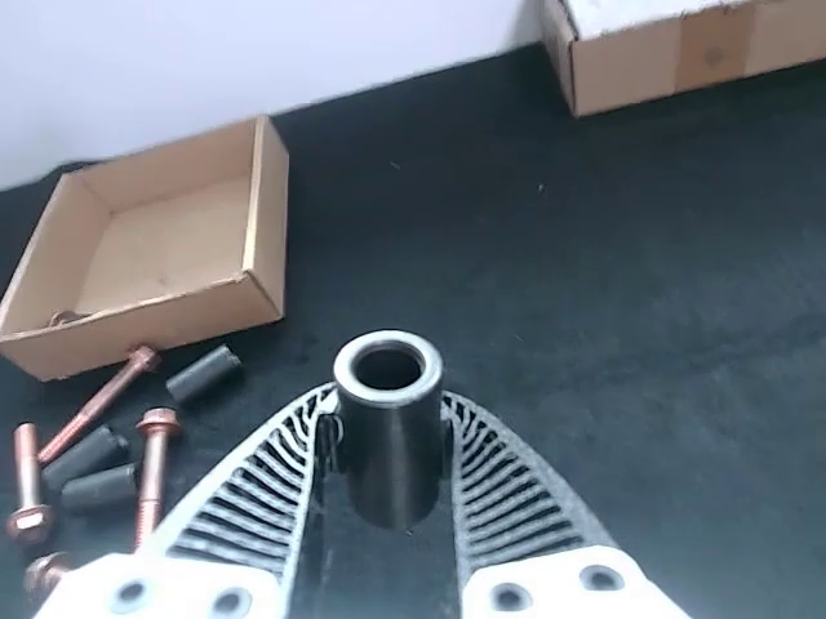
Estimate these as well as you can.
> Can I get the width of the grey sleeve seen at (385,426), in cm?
Approx. 1.9 cm
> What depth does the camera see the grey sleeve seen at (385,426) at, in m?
Approx. 0.103 m
